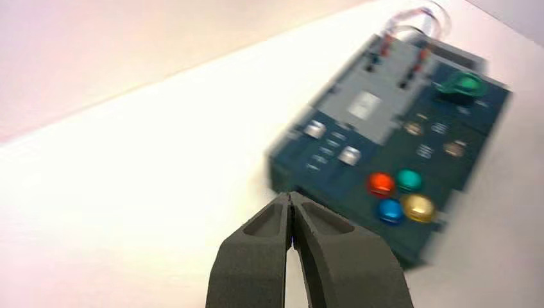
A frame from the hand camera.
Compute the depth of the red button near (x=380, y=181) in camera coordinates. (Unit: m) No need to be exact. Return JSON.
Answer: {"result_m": 0.33}
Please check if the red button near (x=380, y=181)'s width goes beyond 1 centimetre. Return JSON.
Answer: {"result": true}
